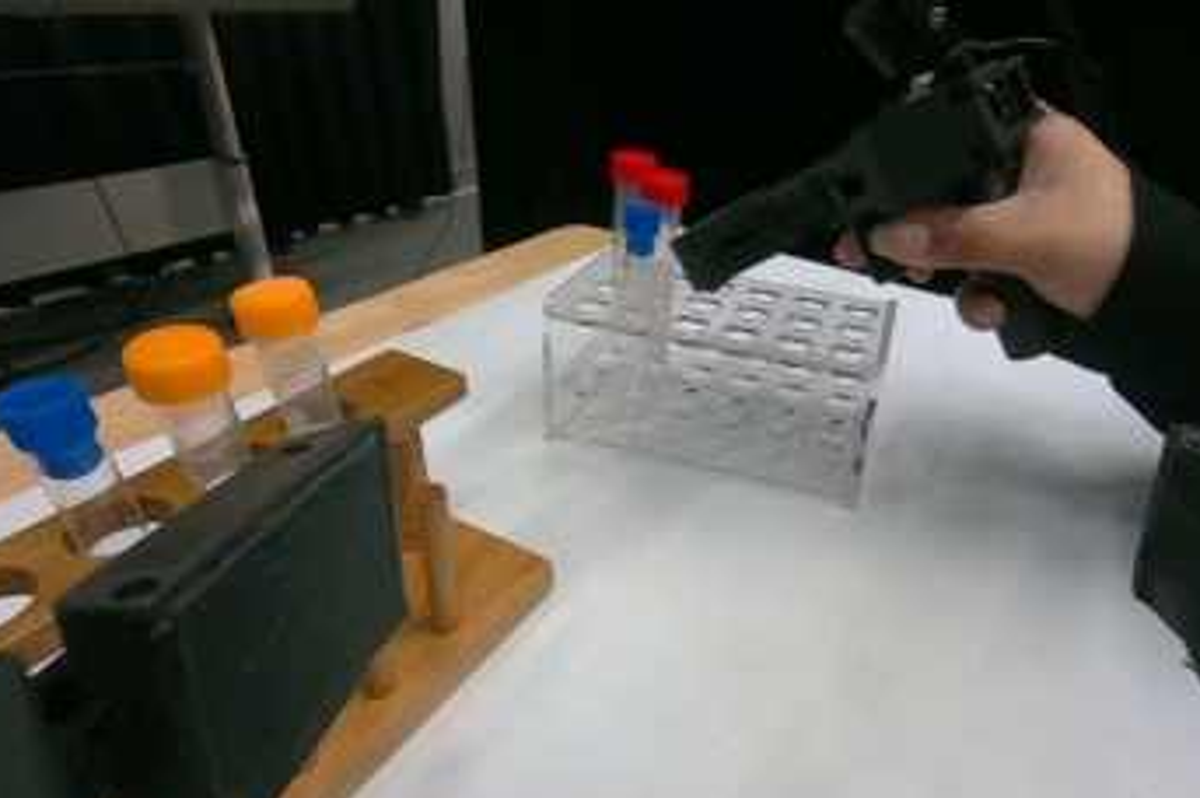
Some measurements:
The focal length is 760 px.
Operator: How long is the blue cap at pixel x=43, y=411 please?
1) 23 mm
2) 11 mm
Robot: 1) 23 mm
